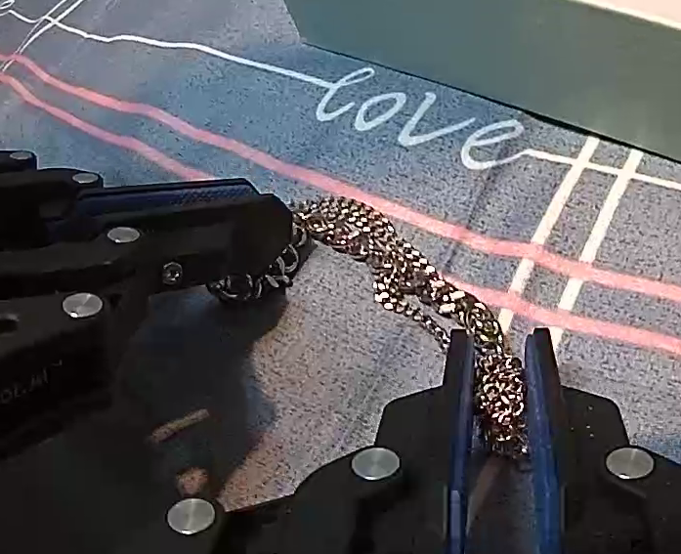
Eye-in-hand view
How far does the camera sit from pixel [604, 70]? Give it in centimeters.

13.1 centimeters

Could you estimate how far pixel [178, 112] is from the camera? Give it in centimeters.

21.1 centimeters

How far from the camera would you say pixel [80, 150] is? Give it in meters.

0.225 meters

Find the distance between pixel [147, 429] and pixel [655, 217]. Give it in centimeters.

14.7 centimeters

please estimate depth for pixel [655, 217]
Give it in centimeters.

13.9 centimeters

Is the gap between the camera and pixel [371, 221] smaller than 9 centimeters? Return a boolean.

false

